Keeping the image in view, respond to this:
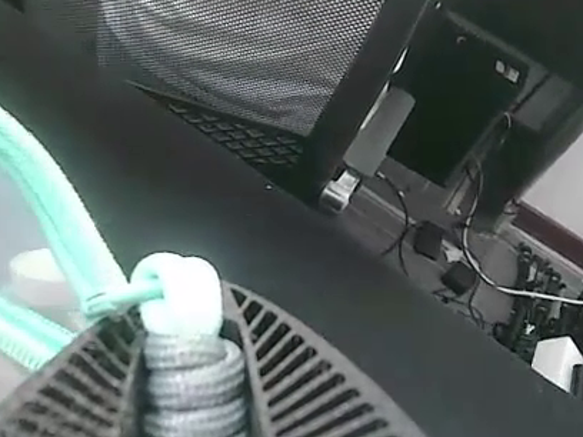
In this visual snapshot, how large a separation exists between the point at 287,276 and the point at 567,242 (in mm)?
1154

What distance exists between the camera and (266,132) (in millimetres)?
647

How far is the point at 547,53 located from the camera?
1224 millimetres

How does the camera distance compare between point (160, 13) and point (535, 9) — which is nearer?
point (160, 13)

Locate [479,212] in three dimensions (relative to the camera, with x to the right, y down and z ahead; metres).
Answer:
(0.413, -0.015, 1.468)

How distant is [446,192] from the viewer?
4.787 ft

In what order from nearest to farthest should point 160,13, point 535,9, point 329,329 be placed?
point 329,329 < point 160,13 < point 535,9

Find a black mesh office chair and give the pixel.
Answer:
(230, 2)

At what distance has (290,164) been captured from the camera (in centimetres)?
66.2

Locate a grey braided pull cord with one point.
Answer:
(175, 422)

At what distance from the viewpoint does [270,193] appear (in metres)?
0.496

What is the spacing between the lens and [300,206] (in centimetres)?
49.7

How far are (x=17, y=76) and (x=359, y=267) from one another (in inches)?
11.69

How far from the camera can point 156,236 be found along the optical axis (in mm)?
431

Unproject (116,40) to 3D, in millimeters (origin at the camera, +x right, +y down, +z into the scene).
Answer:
(-176, -179, 641)

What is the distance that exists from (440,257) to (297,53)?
2.747ft

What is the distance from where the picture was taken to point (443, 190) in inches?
57.74

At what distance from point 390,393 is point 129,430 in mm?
341

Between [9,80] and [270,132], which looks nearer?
[9,80]
